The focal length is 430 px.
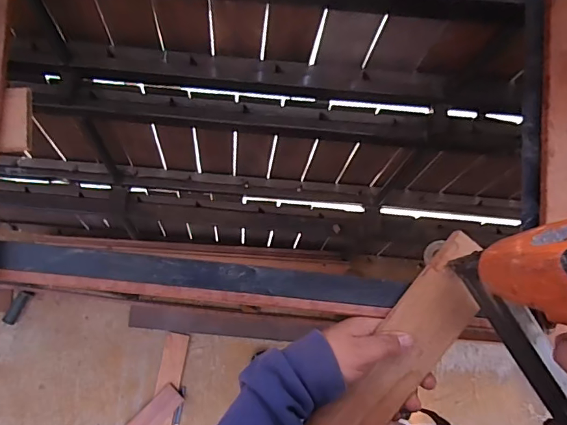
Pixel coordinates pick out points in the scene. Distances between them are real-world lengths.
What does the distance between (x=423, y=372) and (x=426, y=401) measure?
0.90 m

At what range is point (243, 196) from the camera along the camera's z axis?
102.4cm

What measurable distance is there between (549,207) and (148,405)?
104.1 centimetres

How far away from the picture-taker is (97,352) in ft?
3.73

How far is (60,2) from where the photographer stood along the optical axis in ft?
2.04

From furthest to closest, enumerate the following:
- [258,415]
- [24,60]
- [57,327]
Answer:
[57,327] > [24,60] > [258,415]

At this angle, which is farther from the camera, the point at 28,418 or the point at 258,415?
the point at 28,418

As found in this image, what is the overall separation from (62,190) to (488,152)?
3.036 feet

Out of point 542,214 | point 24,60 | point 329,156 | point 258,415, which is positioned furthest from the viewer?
point 329,156

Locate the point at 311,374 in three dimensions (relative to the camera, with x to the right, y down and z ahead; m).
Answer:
(0.025, 0.152, 0.391)

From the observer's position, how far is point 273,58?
72.4 centimetres

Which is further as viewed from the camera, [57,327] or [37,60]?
[57,327]

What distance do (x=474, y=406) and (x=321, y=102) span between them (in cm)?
98.1

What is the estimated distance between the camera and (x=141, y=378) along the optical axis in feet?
3.69

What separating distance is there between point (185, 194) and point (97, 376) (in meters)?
0.59

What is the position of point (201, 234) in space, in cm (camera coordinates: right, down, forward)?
(-24.5, 6.9, 124.0)

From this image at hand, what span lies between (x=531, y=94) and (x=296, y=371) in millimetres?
394

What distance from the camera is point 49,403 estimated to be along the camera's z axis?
41.94 inches

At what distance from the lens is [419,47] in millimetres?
714

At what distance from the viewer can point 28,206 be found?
1103mm

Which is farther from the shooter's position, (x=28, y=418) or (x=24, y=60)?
(x=28, y=418)

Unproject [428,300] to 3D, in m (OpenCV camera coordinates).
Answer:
(0.140, 0.089, 0.436)

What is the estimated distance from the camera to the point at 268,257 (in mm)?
1177
